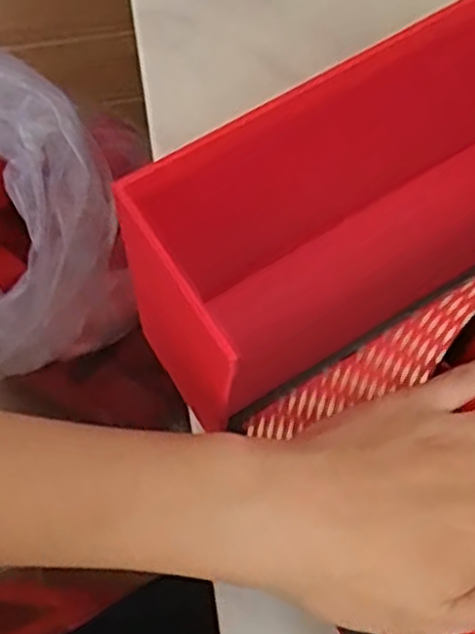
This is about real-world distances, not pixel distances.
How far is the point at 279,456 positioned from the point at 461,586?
0.258 feet

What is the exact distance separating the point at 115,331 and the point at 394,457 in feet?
2.13

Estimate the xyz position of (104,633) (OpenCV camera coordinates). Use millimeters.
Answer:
(-103, 244, 561)

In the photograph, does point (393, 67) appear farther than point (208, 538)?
Yes

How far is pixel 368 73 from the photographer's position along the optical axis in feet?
0.87

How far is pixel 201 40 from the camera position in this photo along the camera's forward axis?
1.478 feet

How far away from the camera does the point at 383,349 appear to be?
0.32m

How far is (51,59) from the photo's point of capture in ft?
4.46

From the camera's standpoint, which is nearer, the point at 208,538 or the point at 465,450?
the point at 208,538

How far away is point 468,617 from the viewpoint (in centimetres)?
26.2

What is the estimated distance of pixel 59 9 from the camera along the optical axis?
134.5 cm

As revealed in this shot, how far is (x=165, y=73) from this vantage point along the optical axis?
1.469 ft

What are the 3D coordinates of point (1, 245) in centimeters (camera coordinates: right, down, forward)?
(-33.5, -10.1, 102.6)

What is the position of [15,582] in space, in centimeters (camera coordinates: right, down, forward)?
(-26.9, 32.1, 87.1)

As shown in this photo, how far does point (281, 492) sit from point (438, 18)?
0.569 feet

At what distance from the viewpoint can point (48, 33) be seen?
1343 mm

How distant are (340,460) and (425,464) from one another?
0.113 ft

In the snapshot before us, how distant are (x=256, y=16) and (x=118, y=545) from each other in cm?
34.0

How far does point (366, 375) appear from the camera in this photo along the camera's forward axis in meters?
0.32

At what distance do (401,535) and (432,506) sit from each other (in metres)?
0.02
